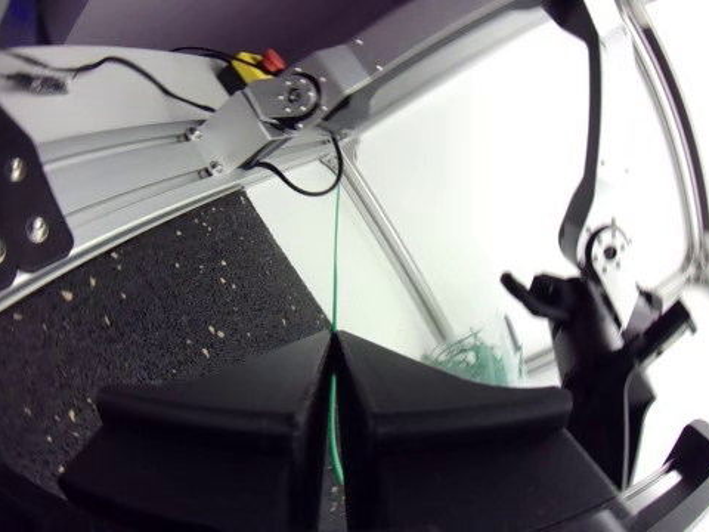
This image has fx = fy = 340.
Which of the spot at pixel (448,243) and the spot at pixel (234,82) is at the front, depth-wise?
spot at pixel (234,82)

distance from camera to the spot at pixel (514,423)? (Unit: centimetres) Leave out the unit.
3.9

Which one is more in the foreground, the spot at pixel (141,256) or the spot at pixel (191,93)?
spot at pixel (141,256)

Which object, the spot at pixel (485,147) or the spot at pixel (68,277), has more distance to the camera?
spot at pixel (485,147)

